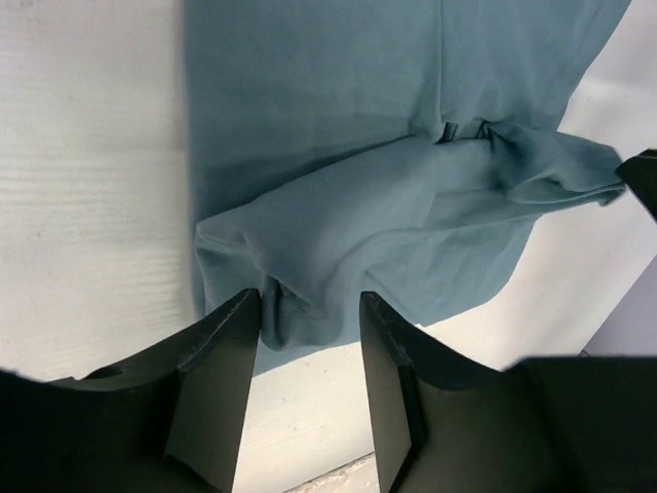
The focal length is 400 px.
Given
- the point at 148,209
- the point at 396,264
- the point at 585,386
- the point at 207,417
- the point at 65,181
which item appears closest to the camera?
the point at 585,386

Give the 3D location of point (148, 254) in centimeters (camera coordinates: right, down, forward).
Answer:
(-8.4, 0.1, 19.1)

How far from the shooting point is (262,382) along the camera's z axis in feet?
0.971

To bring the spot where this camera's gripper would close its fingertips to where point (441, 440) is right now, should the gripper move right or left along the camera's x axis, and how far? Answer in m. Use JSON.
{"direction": "right", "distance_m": 0.022}

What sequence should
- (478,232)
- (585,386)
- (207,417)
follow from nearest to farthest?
1. (585,386)
2. (207,417)
3. (478,232)

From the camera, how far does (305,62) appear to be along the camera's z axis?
0.170m

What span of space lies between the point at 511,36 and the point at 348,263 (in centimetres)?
14.9

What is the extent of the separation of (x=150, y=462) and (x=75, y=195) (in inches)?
5.22

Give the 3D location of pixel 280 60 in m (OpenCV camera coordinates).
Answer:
(-0.018, -0.080, 0.166)

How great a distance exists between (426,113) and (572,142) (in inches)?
4.28

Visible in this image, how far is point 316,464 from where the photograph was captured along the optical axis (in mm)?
433

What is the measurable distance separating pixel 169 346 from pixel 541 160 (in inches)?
8.66

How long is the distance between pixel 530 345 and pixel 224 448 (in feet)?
1.833

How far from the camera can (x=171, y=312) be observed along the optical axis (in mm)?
218

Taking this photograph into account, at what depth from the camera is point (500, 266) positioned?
0.319 m

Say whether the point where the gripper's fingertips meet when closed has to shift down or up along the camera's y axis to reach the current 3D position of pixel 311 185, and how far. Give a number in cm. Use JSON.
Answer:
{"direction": "up", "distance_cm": 4.8}

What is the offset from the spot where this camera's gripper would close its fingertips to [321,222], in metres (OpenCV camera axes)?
(0.004, -0.030, 0.027)

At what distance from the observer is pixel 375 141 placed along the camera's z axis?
207mm

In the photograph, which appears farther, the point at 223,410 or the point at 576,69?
the point at 576,69

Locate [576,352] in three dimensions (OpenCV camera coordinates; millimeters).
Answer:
(454, 179, 714)

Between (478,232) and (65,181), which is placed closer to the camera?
(65,181)

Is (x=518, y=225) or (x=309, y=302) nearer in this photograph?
(x=309, y=302)

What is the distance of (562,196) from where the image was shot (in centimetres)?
24.4

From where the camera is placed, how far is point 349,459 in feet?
1.547

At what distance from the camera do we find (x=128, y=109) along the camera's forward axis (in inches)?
5.97

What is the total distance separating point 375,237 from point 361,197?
0.089ft

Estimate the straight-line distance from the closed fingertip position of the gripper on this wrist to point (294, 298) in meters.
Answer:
0.033
